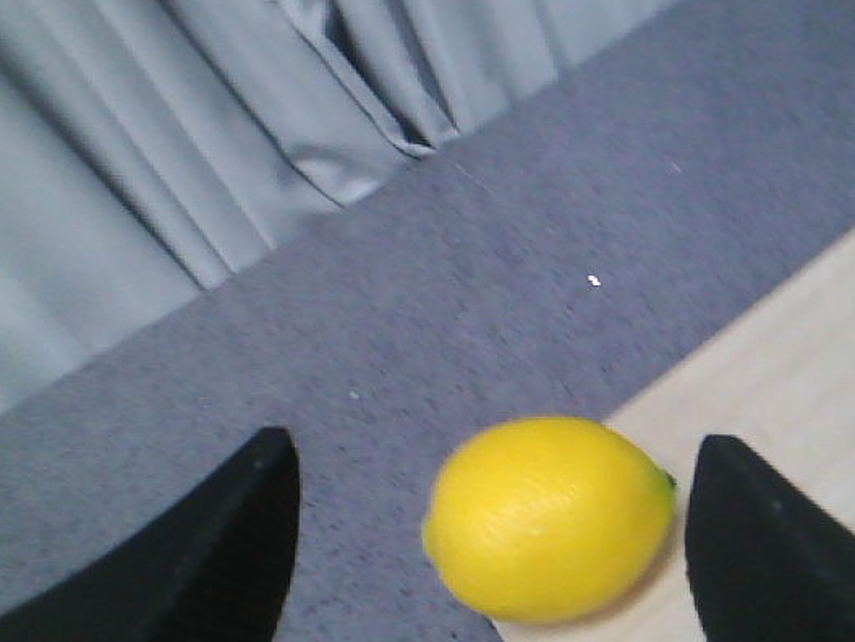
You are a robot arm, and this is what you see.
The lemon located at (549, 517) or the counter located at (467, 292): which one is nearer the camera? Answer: the lemon
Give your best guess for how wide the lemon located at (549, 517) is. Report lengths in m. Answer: 0.084 metres
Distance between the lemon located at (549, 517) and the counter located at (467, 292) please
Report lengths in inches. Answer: 9.7 inches
